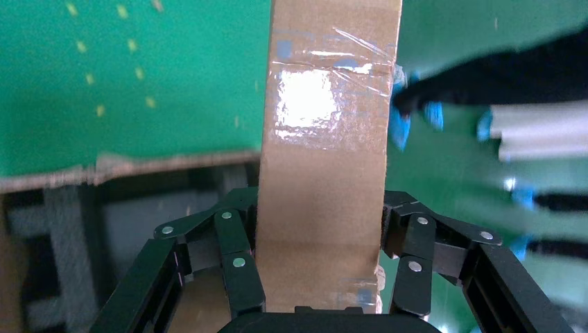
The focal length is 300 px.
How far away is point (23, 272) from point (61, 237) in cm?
6.7

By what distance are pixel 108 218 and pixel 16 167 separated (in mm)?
160

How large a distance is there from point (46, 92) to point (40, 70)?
0.036 metres

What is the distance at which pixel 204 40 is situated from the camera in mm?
572

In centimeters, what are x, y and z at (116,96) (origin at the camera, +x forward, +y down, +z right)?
(51.5, -12.7, -30.9)

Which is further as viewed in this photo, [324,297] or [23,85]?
[23,85]

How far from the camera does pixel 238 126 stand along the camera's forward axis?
0.589m

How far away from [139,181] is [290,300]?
1.503 feet

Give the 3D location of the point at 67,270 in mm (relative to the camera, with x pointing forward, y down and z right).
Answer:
(463, 155, -353)

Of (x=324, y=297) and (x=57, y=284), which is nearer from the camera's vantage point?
(x=324, y=297)

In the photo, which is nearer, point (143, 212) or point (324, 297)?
point (324, 297)

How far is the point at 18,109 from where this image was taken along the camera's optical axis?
1.540ft

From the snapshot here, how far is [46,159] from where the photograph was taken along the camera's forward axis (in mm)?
481

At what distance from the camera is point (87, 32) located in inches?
19.68

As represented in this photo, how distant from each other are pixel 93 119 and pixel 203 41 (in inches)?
9.39

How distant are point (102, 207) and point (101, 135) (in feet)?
0.401

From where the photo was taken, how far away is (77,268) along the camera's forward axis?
1.532ft

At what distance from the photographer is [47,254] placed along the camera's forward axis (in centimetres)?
45.5

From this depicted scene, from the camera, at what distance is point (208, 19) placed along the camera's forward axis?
573mm

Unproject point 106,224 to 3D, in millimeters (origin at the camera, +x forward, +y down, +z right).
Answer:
(482, 88, -305)

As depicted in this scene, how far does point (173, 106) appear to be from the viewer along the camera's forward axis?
0.553 meters
